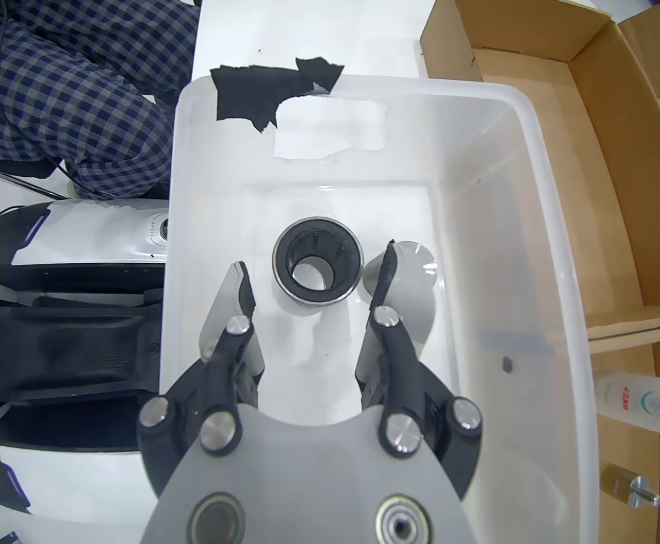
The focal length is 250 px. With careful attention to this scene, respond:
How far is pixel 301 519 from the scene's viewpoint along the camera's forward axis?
44 mm

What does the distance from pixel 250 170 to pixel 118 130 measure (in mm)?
287

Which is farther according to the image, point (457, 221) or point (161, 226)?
point (161, 226)

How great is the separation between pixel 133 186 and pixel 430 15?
18.91 inches

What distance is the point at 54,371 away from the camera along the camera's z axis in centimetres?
40.7

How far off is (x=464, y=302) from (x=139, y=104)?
1.595 feet

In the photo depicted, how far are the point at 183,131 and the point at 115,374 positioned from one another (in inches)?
21.55

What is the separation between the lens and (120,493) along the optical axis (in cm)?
35.1

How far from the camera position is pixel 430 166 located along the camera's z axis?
20.3 cm

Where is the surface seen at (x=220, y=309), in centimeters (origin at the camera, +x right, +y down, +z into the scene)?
(-4.0, 1.9, 9.8)

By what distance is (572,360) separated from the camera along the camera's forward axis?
0.11m

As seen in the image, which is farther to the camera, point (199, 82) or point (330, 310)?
point (330, 310)

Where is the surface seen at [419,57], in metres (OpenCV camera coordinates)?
(0.110, -0.227, 0.257)

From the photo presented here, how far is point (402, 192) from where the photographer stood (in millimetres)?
223

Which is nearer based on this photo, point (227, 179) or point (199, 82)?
point (199, 82)

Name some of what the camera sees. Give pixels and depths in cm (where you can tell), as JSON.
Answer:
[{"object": "white label", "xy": [331, 129], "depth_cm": 15.6}, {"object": "black ring", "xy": [282, 265]}]

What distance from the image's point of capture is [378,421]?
6.0cm

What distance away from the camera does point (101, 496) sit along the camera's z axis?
346mm
